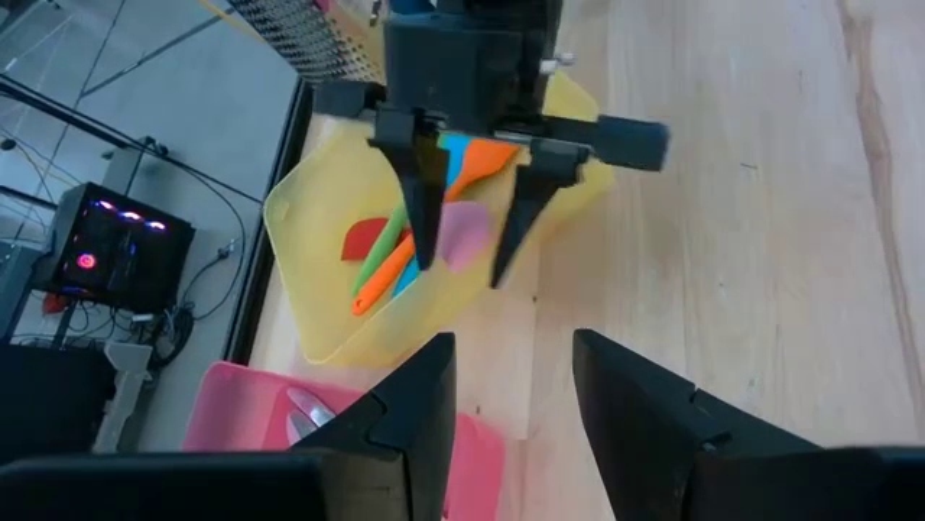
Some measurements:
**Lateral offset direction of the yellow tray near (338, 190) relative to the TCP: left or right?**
Left, judging by the image.

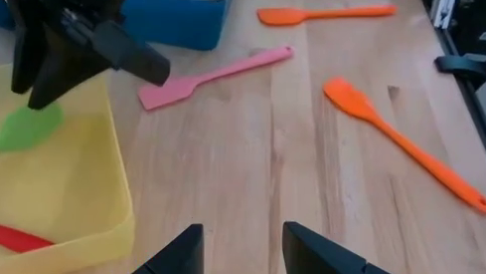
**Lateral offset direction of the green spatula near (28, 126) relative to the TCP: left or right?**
Left, judging by the image.

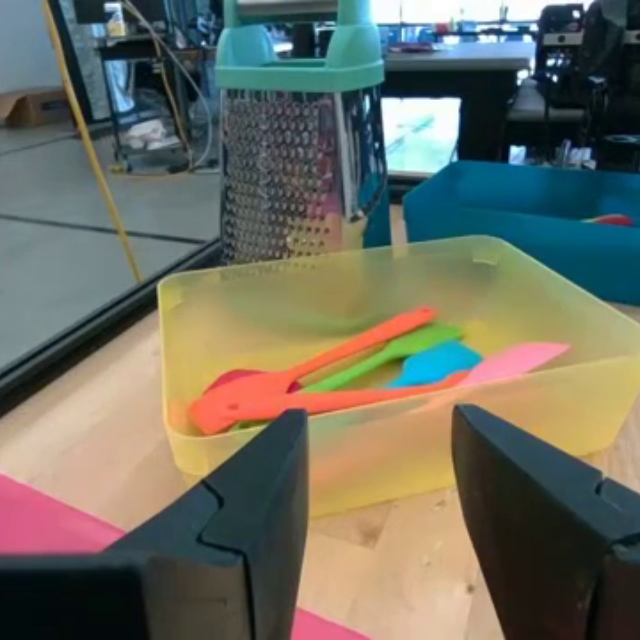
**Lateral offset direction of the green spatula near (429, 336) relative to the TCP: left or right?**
Right, judging by the image.

